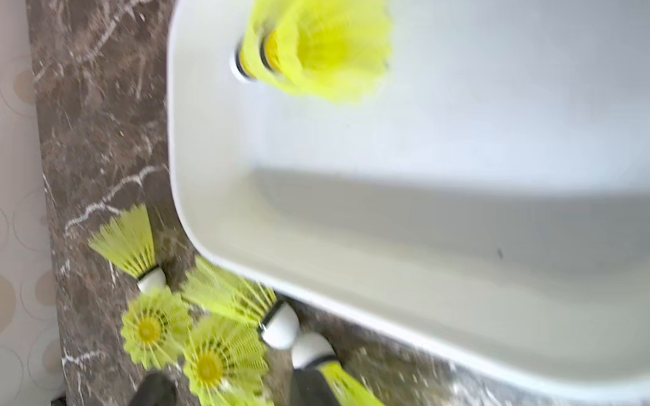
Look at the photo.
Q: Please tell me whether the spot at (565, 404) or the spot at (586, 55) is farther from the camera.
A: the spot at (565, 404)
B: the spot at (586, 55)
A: A
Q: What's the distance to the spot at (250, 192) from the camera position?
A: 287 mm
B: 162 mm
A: A
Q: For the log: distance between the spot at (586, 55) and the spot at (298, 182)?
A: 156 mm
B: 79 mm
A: A
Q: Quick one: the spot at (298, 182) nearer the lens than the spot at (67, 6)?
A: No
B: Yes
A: B
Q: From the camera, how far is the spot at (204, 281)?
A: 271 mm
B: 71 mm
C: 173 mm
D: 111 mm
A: A
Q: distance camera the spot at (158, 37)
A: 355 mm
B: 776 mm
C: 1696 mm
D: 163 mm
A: A
